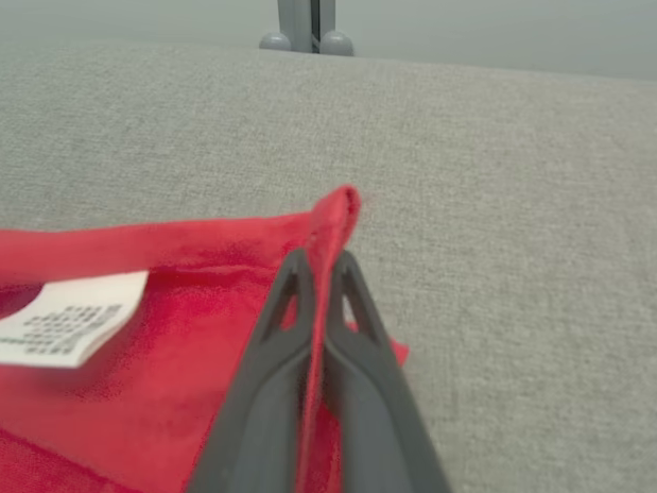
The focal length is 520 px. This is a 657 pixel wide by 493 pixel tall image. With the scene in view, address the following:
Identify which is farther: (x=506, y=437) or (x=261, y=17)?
(x=261, y=17)

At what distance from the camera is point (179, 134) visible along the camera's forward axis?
0.760 feet

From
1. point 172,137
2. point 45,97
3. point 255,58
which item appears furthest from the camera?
point 255,58

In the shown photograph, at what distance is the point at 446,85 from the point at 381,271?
0.490 feet

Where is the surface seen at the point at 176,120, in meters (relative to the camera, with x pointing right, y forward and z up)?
(-0.071, 0.240, 0.059)

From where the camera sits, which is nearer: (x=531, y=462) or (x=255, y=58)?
(x=531, y=462)

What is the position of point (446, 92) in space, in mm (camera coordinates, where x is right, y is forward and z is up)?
(62, 272, 81)

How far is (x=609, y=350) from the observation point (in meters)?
0.155

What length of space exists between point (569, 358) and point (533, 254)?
4.1 cm

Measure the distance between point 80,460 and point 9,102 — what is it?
0.206 m

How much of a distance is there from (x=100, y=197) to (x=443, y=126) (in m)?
0.152

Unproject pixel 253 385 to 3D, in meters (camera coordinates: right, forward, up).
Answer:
(-0.010, 0.072, -0.019)

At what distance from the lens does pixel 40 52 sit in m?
0.306

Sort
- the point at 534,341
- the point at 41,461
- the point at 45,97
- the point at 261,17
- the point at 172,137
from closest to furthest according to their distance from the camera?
the point at 41,461
the point at 534,341
the point at 172,137
the point at 45,97
the point at 261,17

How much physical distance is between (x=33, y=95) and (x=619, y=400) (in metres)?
0.286

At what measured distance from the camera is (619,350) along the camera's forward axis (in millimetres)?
155

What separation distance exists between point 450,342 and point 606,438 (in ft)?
0.154

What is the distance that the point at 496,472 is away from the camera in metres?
0.131

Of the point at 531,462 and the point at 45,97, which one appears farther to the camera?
the point at 45,97

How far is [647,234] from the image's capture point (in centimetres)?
18.9

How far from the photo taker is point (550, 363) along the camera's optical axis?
0.151m

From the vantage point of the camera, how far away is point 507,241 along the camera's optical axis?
18.4 centimetres

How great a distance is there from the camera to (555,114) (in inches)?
9.99
